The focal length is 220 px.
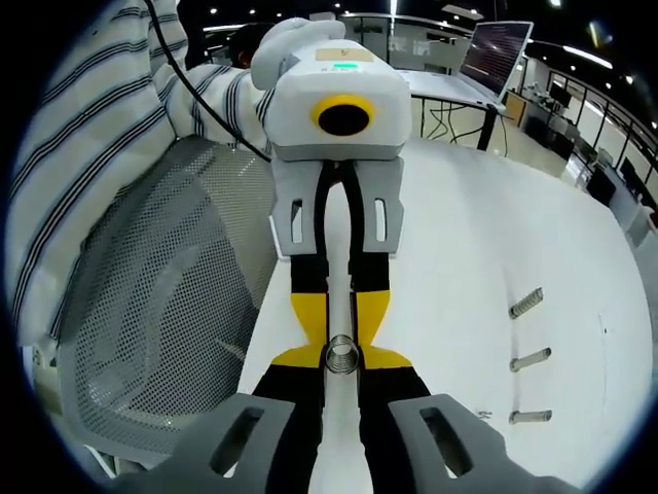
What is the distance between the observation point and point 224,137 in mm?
204

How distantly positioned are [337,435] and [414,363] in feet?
0.332

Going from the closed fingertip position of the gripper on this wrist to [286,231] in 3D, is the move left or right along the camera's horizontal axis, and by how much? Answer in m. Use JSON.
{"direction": "left", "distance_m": 0.034}

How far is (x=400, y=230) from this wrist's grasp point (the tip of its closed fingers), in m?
0.082

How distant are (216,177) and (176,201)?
0.067m

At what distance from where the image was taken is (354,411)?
158mm

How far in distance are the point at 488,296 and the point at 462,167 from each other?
296 millimetres

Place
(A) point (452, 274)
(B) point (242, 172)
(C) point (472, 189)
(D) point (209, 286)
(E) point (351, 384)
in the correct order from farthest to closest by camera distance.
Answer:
(C) point (472, 189)
(B) point (242, 172)
(A) point (452, 274)
(D) point (209, 286)
(E) point (351, 384)

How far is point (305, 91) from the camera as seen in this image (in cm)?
6.9

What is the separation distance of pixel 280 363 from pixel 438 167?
0.426 meters

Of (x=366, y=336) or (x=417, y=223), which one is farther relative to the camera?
(x=417, y=223)

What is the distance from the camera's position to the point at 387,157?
0.395ft

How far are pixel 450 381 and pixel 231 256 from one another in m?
0.282

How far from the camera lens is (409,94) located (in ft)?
0.237

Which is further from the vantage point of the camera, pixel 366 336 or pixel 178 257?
pixel 178 257

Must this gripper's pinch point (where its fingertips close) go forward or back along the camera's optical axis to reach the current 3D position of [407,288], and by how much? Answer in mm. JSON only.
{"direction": "forward", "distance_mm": 105}

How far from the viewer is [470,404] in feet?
0.475

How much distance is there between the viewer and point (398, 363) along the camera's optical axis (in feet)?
0.268

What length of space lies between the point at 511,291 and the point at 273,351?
29.4 cm

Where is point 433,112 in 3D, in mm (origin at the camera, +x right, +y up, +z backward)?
(366, 531, -653)

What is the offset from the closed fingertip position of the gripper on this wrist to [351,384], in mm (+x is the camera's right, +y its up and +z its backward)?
(8, -62, -49)

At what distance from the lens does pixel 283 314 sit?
0.222 metres

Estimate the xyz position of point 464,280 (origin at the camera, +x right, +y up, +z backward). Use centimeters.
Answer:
(15.3, -3.5, -23.0)

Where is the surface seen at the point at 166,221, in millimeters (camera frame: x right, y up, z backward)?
(-179, 31, -173)

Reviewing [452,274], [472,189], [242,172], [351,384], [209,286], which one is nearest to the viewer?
[351,384]

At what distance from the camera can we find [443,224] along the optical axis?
284mm

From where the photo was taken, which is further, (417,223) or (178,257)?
(417,223)
